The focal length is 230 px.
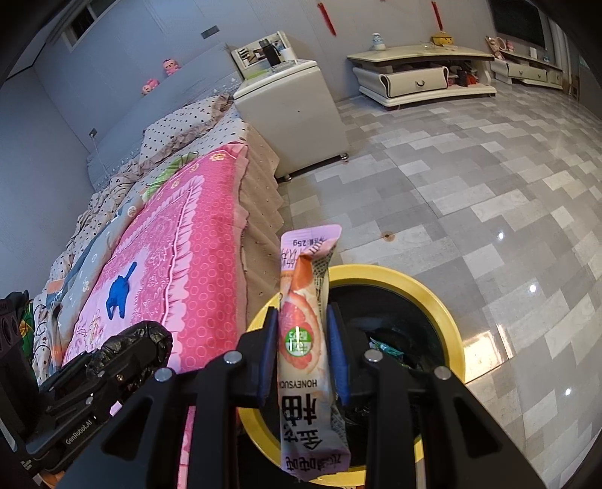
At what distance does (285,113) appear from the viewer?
982 millimetres

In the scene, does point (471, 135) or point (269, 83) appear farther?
point (471, 135)

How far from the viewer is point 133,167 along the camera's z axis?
141.6 cm

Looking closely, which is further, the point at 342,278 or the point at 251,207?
the point at 251,207

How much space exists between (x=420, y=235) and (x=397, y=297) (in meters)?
0.631

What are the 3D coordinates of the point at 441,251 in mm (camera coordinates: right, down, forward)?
(502, -16, 718)

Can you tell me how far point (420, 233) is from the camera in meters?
0.793

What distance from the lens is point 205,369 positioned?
0.070m

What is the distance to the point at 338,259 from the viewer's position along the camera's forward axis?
2.859 feet

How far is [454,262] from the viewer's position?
674 millimetres

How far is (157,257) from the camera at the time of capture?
16.50 inches

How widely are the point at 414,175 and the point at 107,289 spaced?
1.318 metres

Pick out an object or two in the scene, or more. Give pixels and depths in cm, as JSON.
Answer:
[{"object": "pink snack wrapper", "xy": [305, 338], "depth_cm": 9.7}]

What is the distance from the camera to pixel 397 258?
778 millimetres

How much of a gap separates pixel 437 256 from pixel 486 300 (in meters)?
0.243

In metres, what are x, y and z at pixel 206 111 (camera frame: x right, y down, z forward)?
(-0.632, -0.971, 1.238)

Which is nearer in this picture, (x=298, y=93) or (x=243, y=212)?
(x=243, y=212)

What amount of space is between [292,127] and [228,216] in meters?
0.834
